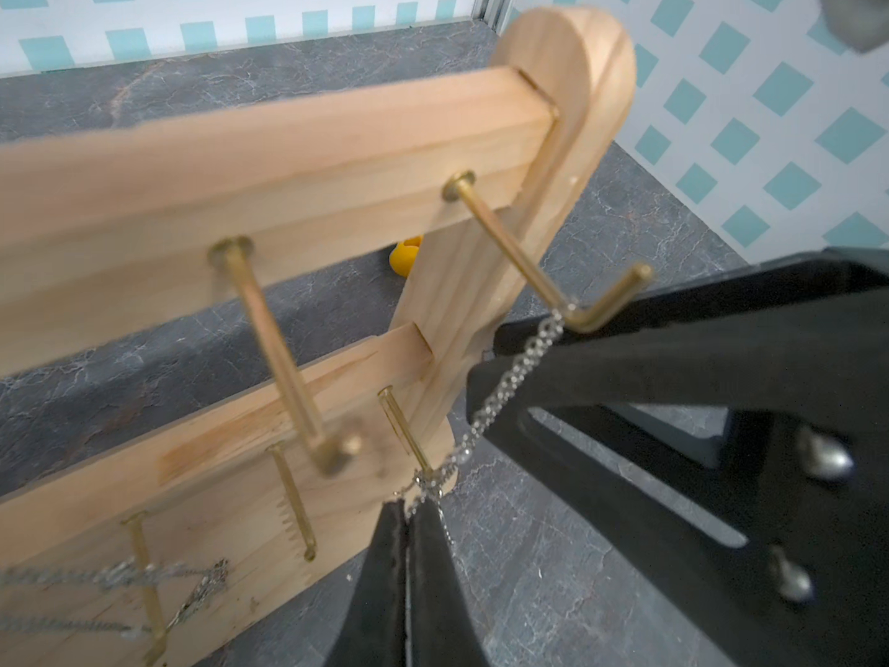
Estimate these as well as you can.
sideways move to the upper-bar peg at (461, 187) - 0.9 centimeters right
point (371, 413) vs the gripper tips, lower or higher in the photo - Higher
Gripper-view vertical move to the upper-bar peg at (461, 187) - Up
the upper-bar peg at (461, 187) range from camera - 7.3 centimeters
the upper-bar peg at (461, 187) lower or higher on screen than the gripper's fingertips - Higher
